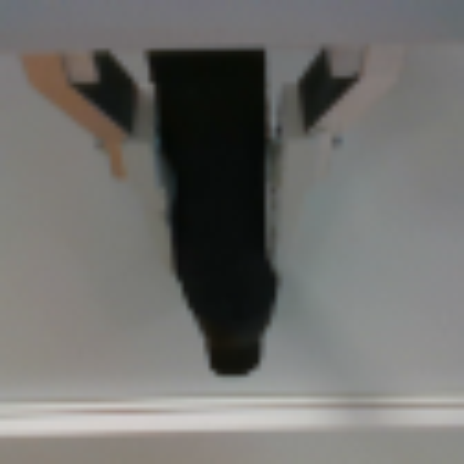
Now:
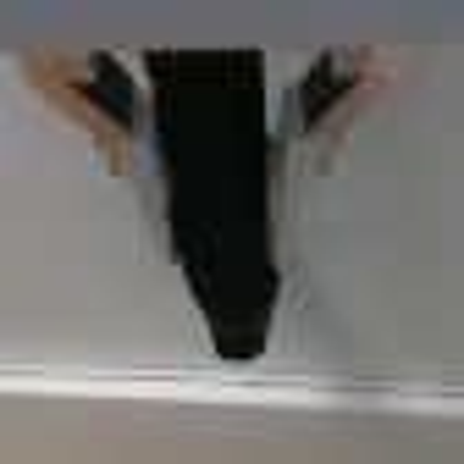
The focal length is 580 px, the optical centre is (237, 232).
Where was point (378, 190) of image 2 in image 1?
[103, 218]
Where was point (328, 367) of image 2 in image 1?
[100, 397]
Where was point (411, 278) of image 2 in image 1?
[157, 303]
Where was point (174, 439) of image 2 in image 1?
out of view
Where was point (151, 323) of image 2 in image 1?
out of view
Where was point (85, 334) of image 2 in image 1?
out of view
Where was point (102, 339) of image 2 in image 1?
out of view
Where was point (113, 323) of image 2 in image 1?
out of view
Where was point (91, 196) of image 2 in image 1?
out of view
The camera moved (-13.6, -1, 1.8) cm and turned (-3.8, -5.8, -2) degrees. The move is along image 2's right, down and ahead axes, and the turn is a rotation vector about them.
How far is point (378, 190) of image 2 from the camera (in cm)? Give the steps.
Same point in image 1: (103, 218)
Lens distortion: small
Without the rotation = (103, 218) rotated by (3.8, 5.8, 2) degrees = (164, 176)
Disparity in x = 164 - 378 = -214 px
Pixels from centre = 164 - 237 = -73 px
Depth = (focal length * move right - pixels from centre * move ahead) / disparity = (580 * (-13.6) - (-73) * 1.8) / (-214) = (-7888 - (-131.4)) / (-214) = -7756.6 / (-214) = 36.2 cm
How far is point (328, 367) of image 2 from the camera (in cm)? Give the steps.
Same point in image 1: (100, 397)
Lens distortion: small
Without the rotation = (100, 397) rotated by (3.8, 5.8, 2) degrees = (158, 350)
Disparity in x = 158 - 328 = -170 px
Pixels from centre = 158 - 237 = -79 px
Depth = (focal length * move right - pixels from centre * move ahead) / disparity = (580 * (-13.6) - (-79) * 1.8) / (-170) = (-7888 - (-142.2)) / (-170) = -7745.8 / (-170) = 45.6 cm
